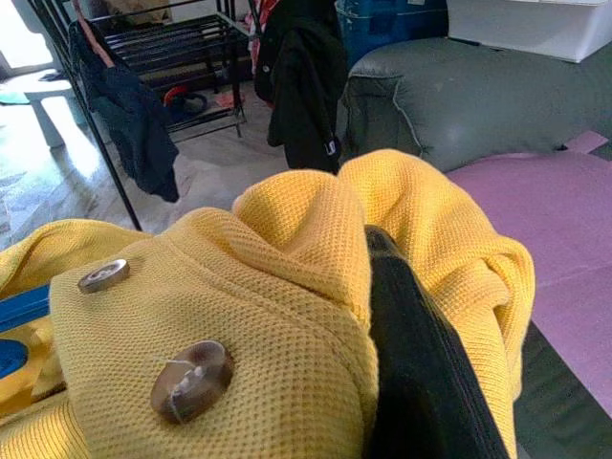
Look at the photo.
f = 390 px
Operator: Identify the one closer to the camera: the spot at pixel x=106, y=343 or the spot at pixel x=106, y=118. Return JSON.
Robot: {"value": "spot at pixel x=106, y=343"}
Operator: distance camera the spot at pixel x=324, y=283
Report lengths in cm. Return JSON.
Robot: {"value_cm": 6.2}
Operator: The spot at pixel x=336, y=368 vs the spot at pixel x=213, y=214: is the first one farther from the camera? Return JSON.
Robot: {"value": false}
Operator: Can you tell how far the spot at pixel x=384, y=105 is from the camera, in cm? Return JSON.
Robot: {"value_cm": 92.3}
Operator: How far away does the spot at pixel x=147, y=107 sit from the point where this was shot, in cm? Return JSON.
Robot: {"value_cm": 61.6}
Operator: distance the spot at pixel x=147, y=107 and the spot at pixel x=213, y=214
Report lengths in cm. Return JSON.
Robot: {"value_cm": 60.9}
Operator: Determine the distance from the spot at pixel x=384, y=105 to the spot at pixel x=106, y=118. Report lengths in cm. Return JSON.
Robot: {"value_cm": 60.0}
